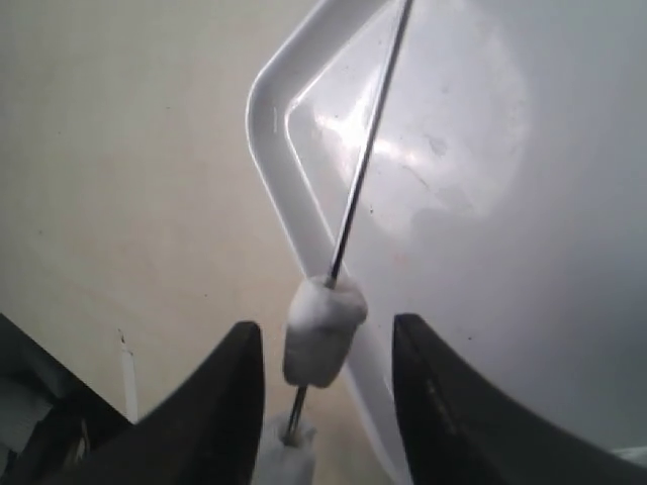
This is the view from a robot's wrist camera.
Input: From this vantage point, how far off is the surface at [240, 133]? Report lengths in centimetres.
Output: 25.2 cm
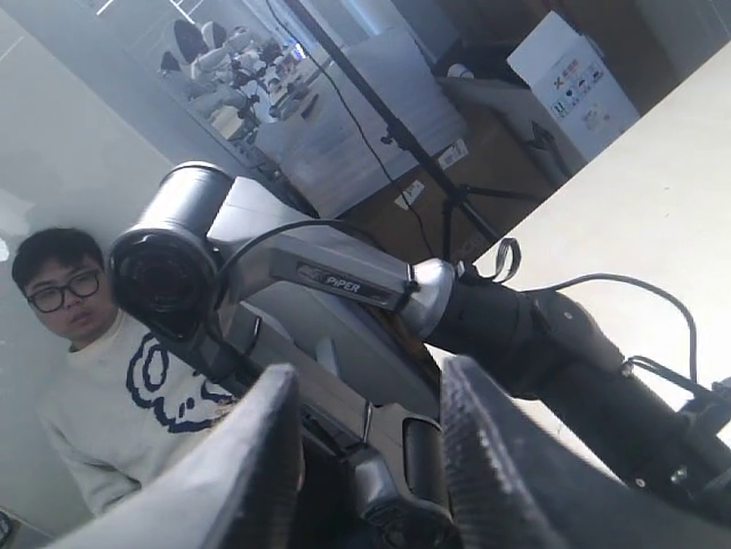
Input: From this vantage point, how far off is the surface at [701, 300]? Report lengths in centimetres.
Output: 60.8 cm
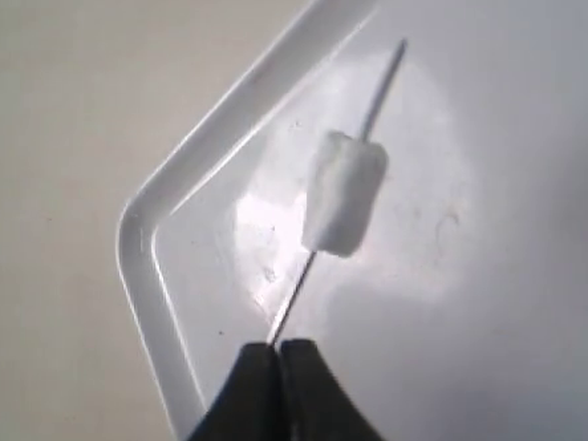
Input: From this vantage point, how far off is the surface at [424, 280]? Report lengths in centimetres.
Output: 21.3 cm
